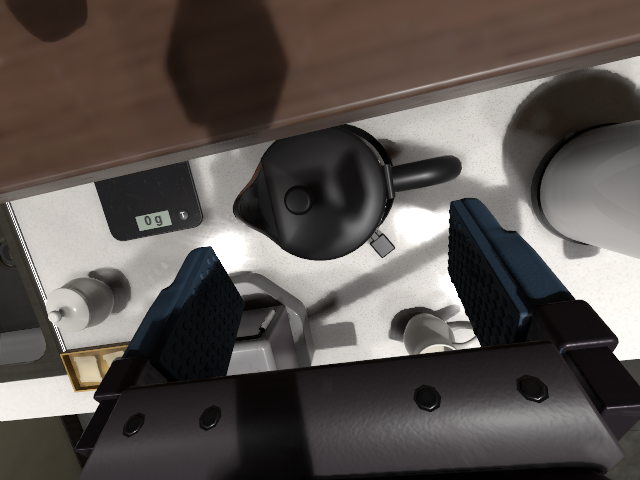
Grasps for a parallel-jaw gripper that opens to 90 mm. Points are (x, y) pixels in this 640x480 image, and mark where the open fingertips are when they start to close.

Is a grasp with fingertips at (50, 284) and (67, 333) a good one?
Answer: Yes

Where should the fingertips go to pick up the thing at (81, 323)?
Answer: [[57, 284], [86, 332]]

